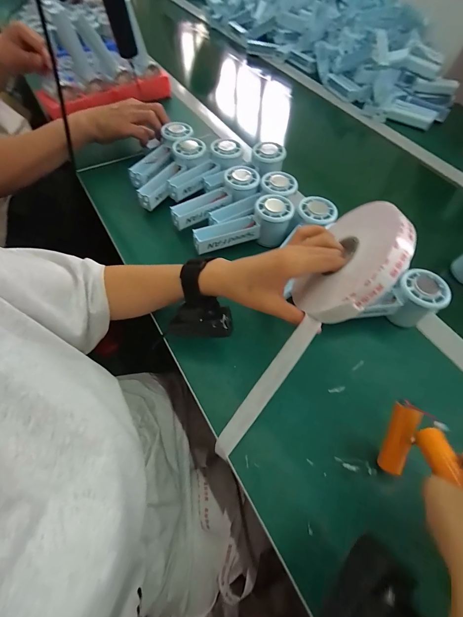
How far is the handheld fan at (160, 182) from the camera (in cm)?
47.4
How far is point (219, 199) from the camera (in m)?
0.421
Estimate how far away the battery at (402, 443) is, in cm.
26.6
